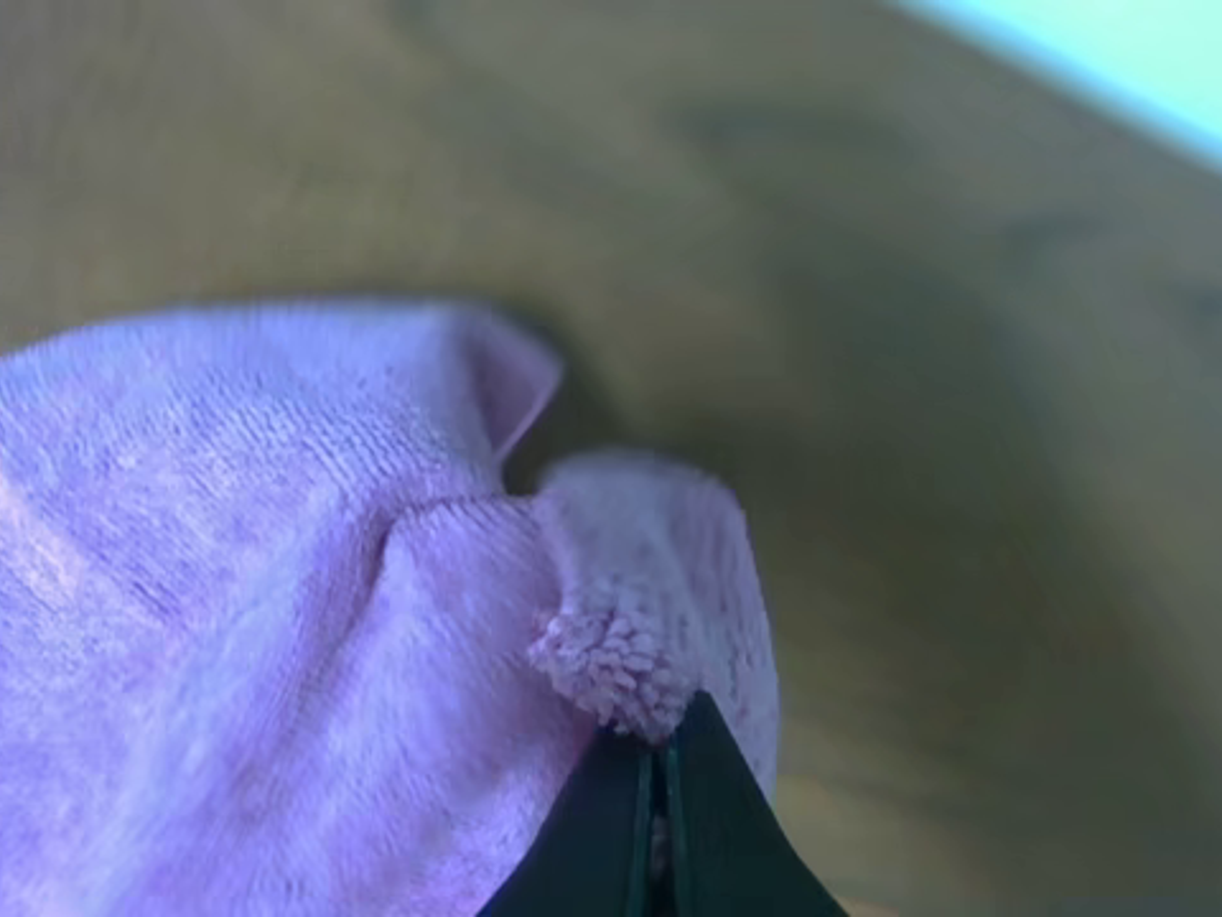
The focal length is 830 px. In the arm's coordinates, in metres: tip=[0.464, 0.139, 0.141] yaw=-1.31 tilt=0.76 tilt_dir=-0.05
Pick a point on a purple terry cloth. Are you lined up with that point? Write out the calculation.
Purple terry cloth: at (243, 661)
Spot straight below the gripper: (501, 722)
Offset right in the image ≈ -0.065 m
Offset up in the image ≈ 0.014 m
Image right, in the arm's axes = (cos(yaw), sin(yaw)) = (cos(-1.31), sin(-1.31)) = (0.258, -0.966)
Image up, in the arm's axes = (-sin(yaw), cos(yaw)) = (0.966, 0.258)
Move = offset right × image right + offset up × image up = -0.065 × (0.258, -0.966) + 0.014 × (0.966, 0.258) = (-0.003, 0.066) m
Target = tip + move = (0.464, 0.139) + (-0.003, 0.066) = (0.461, 0.205) m
Distance to move = √((-0.003)² + 0.066²) = 0.066 m
Lined up (within 0.02 m)? 0.066 ≥ 0.02, so no
